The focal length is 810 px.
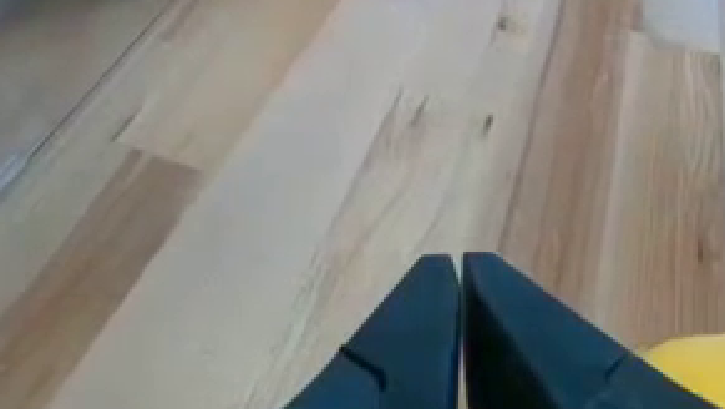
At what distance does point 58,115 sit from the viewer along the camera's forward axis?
28.6 centimetres

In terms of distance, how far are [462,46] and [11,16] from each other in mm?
188

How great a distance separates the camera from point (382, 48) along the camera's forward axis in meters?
0.341

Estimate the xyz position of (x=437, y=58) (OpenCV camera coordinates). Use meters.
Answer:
(0.032, -0.063, 0.341)

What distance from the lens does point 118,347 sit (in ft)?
0.732

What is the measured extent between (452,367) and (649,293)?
0.676ft

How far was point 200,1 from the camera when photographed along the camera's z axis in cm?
35.1

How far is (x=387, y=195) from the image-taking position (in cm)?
27.8

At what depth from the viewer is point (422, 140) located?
0.990ft

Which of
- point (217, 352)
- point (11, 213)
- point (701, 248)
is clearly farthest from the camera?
point (701, 248)

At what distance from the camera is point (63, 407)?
209 millimetres

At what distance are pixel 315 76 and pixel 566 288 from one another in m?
0.131

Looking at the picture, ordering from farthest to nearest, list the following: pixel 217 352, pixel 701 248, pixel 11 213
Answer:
pixel 701 248
pixel 11 213
pixel 217 352

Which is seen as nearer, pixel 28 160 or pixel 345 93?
pixel 28 160

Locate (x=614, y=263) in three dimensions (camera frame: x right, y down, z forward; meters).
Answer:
(0.084, 0.019, 0.267)

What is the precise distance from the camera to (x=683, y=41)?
378mm

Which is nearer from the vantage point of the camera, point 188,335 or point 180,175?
point 188,335

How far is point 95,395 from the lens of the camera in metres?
0.213

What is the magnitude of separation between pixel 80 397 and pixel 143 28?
17.0 centimetres

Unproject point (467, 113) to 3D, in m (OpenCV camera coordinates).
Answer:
(0.041, -0.036, 0.316)

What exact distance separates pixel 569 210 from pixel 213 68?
0.483 feet

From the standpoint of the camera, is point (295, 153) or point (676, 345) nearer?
point (676, 345)

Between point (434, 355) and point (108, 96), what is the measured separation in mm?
250
